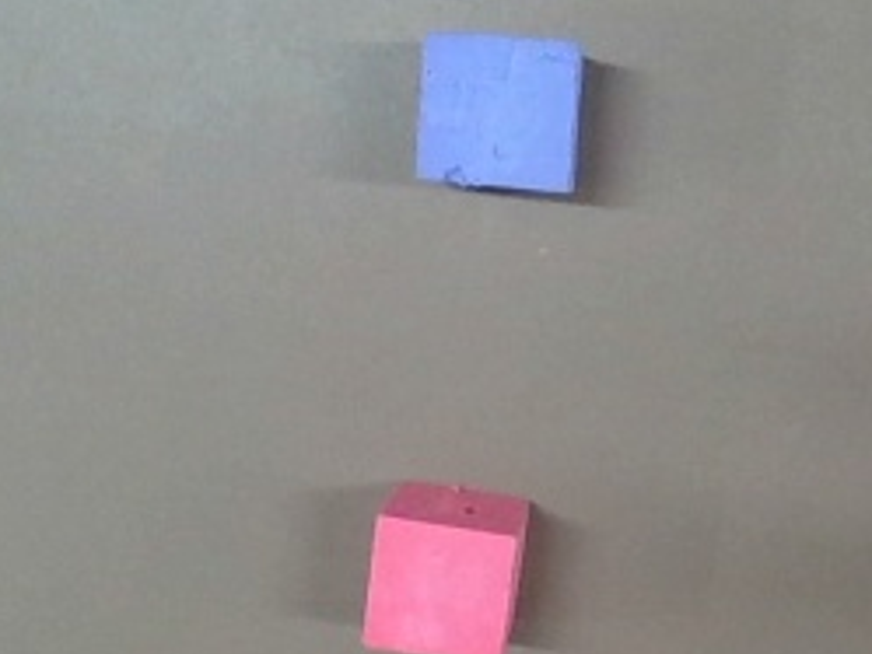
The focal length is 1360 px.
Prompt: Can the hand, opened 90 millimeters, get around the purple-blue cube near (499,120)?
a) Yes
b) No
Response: a) Yes

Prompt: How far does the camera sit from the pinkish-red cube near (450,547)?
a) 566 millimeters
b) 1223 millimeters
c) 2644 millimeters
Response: a) 566 millimeters

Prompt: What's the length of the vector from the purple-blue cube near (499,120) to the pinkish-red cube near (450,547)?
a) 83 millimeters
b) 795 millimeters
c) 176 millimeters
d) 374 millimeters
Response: c) 176 millimeters

